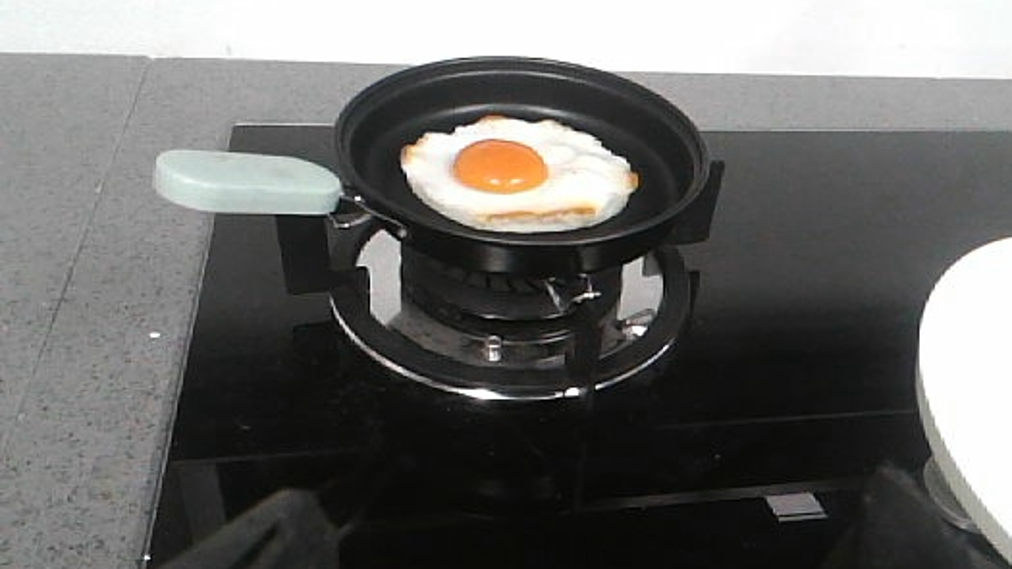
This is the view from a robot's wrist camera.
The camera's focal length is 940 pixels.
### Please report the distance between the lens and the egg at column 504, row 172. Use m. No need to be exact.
0.42

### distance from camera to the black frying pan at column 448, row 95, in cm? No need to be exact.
47

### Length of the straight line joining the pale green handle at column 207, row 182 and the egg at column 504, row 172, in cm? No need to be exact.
14

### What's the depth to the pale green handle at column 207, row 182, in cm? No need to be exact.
31

